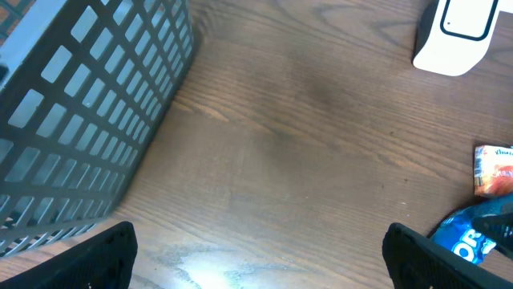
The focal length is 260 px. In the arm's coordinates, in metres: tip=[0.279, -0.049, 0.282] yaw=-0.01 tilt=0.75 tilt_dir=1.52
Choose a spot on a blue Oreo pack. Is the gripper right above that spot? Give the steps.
Blue Oreo pack: at (457, 237)
Spot straight below the gripper: (250, 226)
Error right in the picture ≈ 0.278 m
Error up in the picture ≈ -0.012 m
Picture right, in the arm's axes = (cos(yaw), sin(yaw)) = (cos(-0.01), sin(-0.01)) = (1.000, -0.010)
Picture up, in the arm's axes = (-sin(yaw), cos(yaw)) = (0.010, 1.000)
Move = error right × picture right + error up × picture up = 0.278 × (1.000, -0.010) + (-0.012) × (0.010, 1.000) = (0.278, -0.015) m
Goal = tip + move = (0.279, -0.049) + (0.278, -0.015) = (0.557, -0.064) m
Length of the move = √(0.278² + (-0.015)²) = 0.278 m
Lined up (within 0.02 m)? 0.278 ≥ 0.02, so no
